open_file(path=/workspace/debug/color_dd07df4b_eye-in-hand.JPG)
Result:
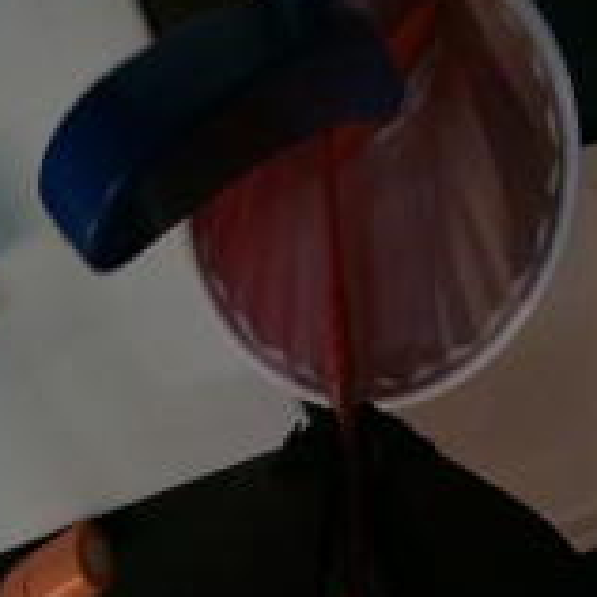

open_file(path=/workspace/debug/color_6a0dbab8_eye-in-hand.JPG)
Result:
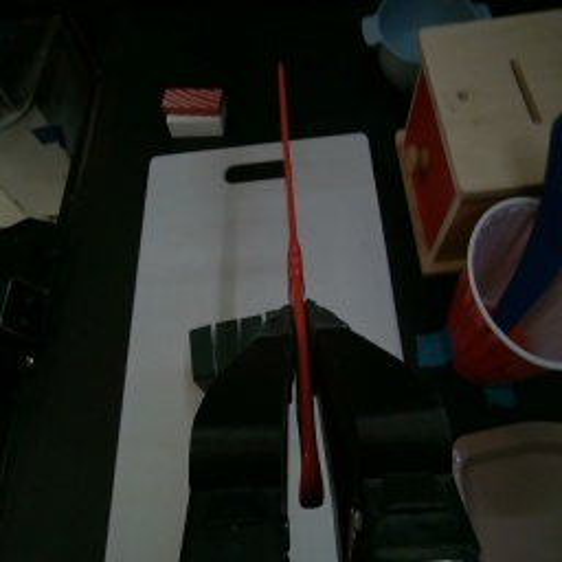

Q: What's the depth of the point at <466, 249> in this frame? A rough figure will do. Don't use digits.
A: three hundred thirty-two millimetres
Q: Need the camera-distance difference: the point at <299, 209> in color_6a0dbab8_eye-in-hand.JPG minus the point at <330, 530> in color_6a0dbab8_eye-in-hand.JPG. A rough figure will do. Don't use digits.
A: one hundred sixteen millimetres
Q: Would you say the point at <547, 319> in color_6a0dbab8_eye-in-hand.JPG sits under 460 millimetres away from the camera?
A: yes
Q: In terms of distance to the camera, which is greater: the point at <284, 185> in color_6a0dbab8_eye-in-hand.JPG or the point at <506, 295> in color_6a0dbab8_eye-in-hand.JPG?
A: the point at <284, 185> in color_6a0dbab8_eye-in-hand.JPG
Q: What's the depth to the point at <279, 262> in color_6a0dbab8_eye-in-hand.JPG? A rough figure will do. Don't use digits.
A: three hundred seventy-eight millimetres
